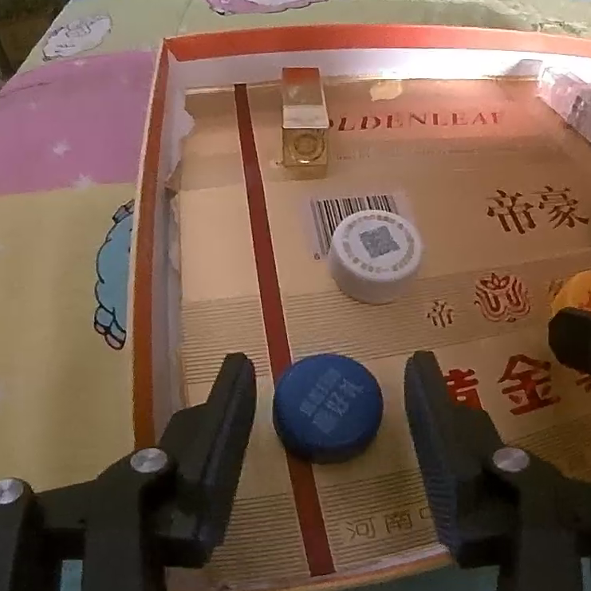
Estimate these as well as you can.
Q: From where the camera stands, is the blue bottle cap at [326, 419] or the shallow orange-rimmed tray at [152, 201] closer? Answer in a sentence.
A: In the depth comparison of the blue bottle cap at [326, 419] and the shallow orange-rimmed tray at [152, 201], the closer one is the blue bottle cap.
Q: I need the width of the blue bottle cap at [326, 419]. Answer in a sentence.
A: Width-wise, the blue bottle cap at [326, 419] comes in at 2.9 cm.
